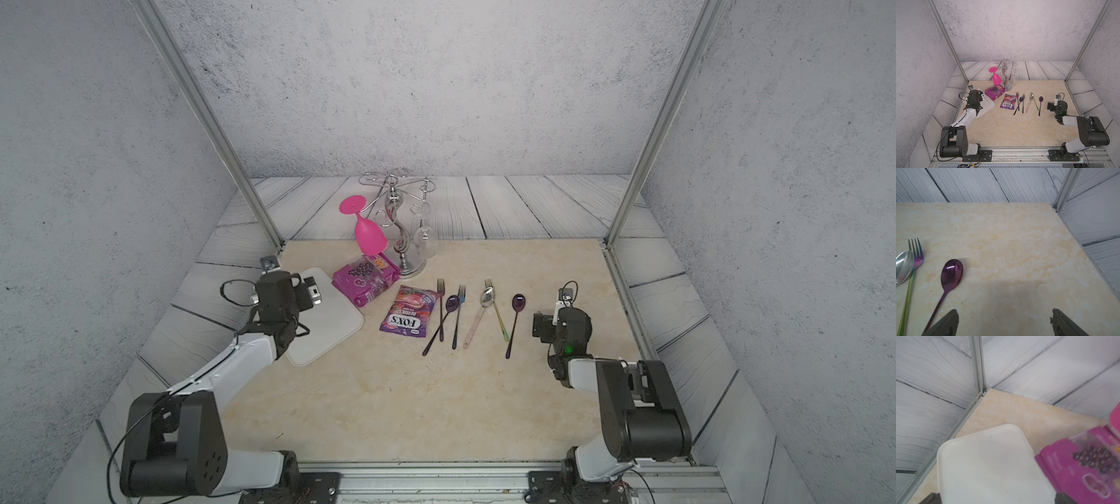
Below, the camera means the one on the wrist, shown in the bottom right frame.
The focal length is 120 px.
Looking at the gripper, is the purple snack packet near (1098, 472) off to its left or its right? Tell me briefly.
The answer is right.
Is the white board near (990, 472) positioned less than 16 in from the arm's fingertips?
yes
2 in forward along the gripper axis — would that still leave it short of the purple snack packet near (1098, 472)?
yes
